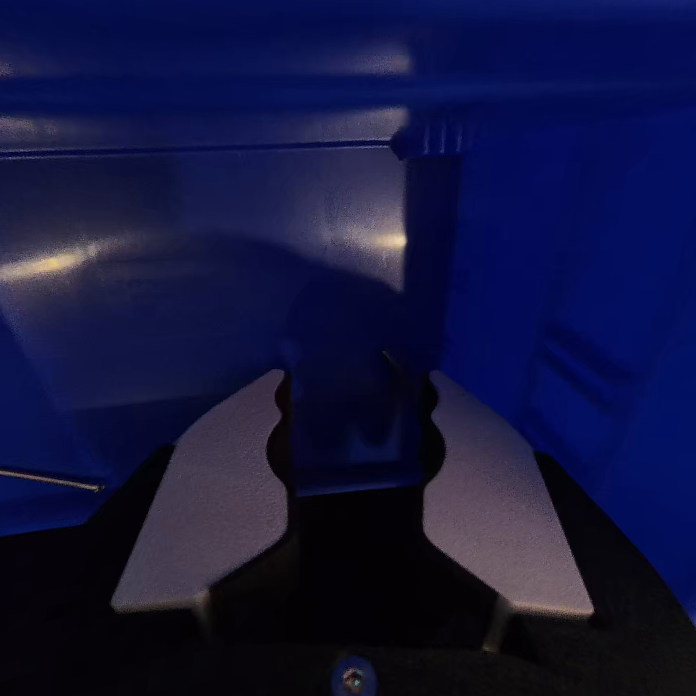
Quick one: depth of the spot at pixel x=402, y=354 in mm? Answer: 148 mm
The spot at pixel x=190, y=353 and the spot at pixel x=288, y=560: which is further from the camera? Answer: The spot at pixel x=190, y=353
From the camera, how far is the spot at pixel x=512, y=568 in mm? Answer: 62 mm
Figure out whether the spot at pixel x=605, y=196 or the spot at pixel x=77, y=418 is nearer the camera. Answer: The spot at pixel x=605, y=196
